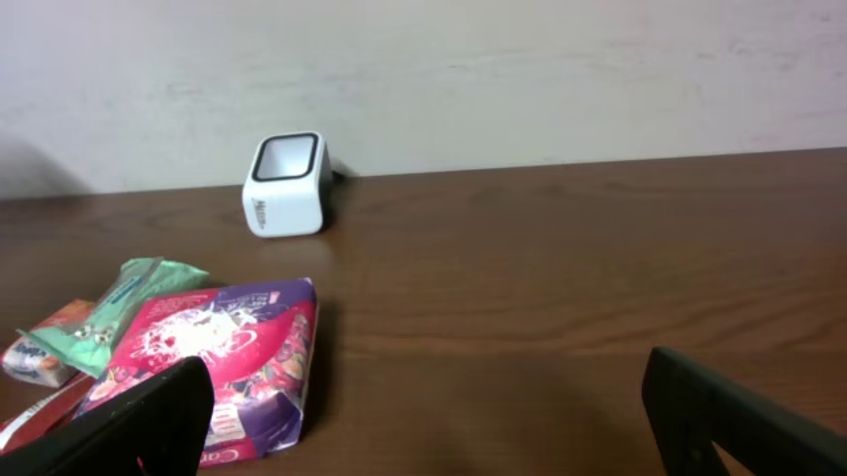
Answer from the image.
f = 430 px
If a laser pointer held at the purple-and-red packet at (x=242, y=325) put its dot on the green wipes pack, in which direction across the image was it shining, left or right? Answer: Left
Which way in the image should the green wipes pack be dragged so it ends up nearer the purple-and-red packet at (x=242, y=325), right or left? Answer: Right
